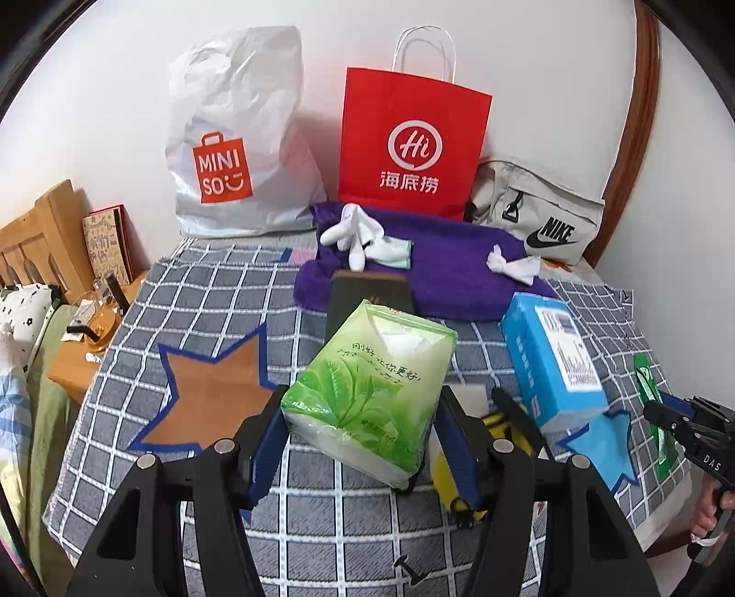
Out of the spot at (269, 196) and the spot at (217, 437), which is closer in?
The spot at (217, 437).
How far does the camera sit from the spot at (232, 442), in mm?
About 73mm.
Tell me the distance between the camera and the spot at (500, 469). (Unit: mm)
About 65mm.
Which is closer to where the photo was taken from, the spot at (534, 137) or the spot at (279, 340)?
The spot at (279, 340).
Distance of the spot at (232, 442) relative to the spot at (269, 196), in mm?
About 363mm.
